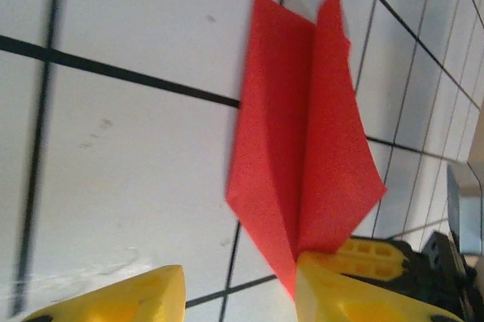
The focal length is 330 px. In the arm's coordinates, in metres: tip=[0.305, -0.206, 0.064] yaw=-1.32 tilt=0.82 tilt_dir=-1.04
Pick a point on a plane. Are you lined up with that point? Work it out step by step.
Plane: at (302, 144)
Spot straight below the gripper: (139, 223)
Offset right in the image ≈ 0.107 m
Offset up in the image ≈ 0.016 m
Image right, in the arm's axes = (cos(yaw), sin(yaw)) = (cos(-1.32), sin(-1.32)) = (0.248, -0.969)
Image up, in the arm's axes = (-sin(yaw), cos(yaw)) = (0.969, 0.248)
Move = offset right * image right + offset up * image up = 0.107 * (0.248, -0.969) + 0.016 * (0.969, 0.248) = (0.042, -0.100) m
New position = tip + move = (0.305, -0.206) + (0.042, -0.100) = (0.347, -0.306) m
Length of the move = sqrt(0.042^2 + (-0.100)^2) = 0.108 m
Lined up (within 0.02 m)? 0.108 >= 0.02, so no
